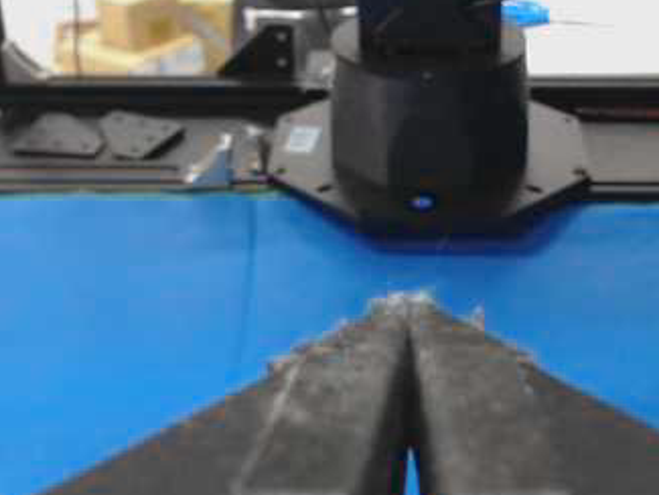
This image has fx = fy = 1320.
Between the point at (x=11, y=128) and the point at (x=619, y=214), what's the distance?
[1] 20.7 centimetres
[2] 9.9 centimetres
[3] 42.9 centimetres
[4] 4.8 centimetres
[3] 42.9 centimetres
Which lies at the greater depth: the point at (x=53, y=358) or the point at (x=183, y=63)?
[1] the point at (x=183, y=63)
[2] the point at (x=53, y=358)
[1] the point at (x=183, y=63)
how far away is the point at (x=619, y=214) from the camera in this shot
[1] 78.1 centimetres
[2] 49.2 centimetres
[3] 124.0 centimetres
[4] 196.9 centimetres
[1] 78.1 centimetres
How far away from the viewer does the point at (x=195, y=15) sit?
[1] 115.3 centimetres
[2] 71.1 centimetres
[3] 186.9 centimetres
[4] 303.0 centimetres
[4] 303.0 centimetres
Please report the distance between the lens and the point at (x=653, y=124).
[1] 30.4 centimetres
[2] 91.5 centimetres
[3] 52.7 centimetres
[2] 91.5 centimetres
